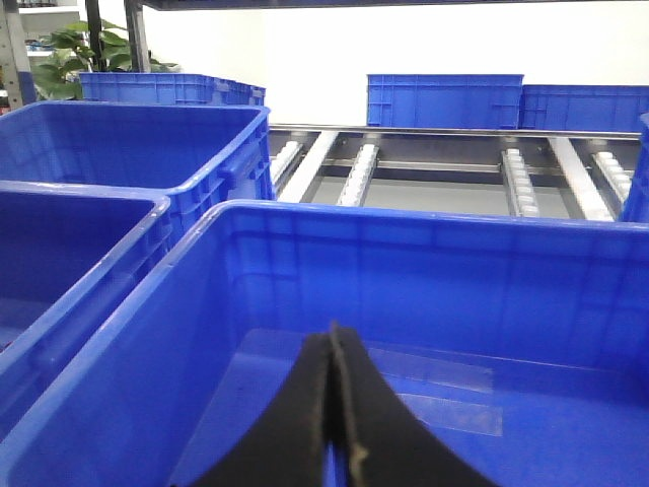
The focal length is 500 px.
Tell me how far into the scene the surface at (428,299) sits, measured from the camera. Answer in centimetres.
That's 49.9 centimetres.

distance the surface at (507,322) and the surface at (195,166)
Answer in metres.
Just about 0.580 metres.

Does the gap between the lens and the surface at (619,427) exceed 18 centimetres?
Yes

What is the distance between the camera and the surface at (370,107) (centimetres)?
Maybe 152.0 centimetres.

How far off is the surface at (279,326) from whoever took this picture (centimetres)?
Depth: 56.2 centimetres.

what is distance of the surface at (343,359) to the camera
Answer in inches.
Roughly 3.8 inches.

